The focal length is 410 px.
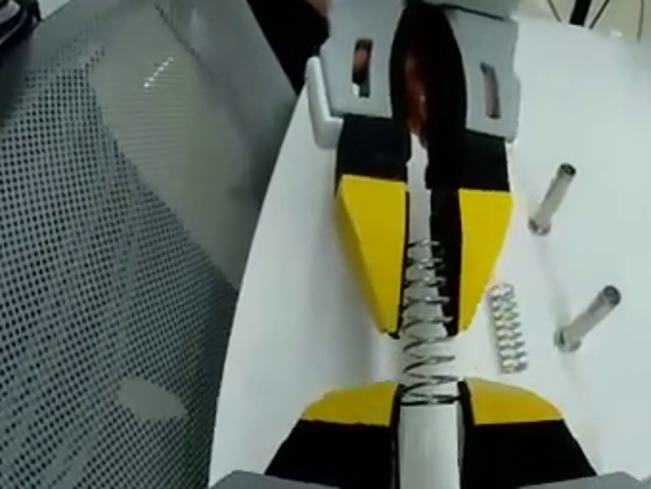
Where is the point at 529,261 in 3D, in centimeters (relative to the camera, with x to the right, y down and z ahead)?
(13.0, 1.3, 23.8)

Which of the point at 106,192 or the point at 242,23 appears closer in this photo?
the point at 106,192

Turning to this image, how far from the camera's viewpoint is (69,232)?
0.605 feet

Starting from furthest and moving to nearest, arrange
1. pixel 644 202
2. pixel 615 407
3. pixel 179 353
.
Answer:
1. pixel 644 202
2. pixel 179 353
3. pixel 615 407

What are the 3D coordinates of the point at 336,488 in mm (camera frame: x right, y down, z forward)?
(0, 45, 66)

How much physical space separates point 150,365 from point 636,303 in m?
0.307

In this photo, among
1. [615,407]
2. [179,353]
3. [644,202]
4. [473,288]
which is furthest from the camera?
[644,202]

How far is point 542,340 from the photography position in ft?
0.677

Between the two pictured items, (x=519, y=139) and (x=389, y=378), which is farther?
(x=519, y=139)

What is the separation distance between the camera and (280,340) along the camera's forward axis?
0.740ft

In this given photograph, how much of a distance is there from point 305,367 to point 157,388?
91 mm

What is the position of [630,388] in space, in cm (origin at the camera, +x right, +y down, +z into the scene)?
(17.2, 9.1, 17.8)

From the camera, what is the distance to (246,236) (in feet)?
0.990

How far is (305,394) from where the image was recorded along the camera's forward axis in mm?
206

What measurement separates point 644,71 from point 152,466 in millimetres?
657

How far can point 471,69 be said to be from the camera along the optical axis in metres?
0.136

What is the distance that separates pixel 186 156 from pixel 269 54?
13.8 cm

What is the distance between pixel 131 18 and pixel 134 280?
163mm

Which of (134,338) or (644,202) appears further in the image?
(644,202)

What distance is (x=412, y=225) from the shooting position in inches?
10.39

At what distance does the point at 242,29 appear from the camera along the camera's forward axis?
0.999 feet

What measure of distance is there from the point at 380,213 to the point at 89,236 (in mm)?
164

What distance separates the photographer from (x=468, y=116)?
134 mm
